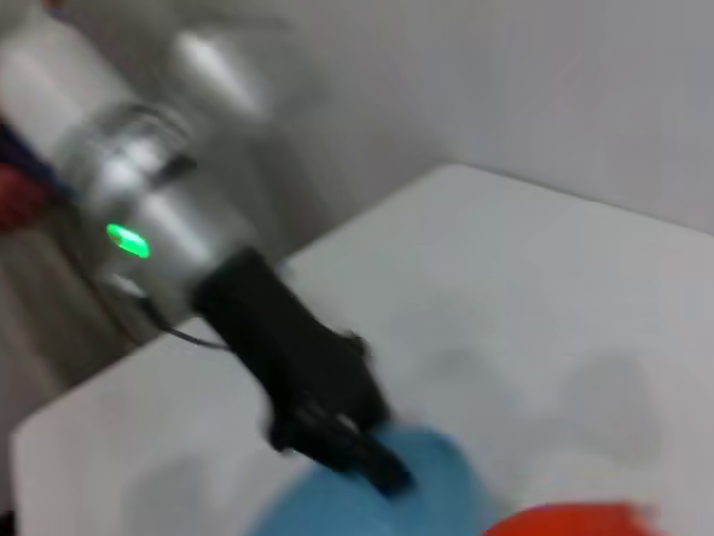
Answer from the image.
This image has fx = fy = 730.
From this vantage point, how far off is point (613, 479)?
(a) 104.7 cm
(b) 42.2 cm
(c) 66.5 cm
(b) 42.2 cm
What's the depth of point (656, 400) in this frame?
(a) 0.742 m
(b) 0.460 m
(b) 0.460 m
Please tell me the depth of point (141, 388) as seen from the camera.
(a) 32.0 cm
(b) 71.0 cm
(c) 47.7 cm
(b) 71.0 cm
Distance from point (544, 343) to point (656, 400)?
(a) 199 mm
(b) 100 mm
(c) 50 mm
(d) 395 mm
(b) 100 mm
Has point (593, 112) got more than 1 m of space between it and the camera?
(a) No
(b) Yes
(a) No
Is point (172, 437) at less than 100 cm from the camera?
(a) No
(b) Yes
(b) Yes
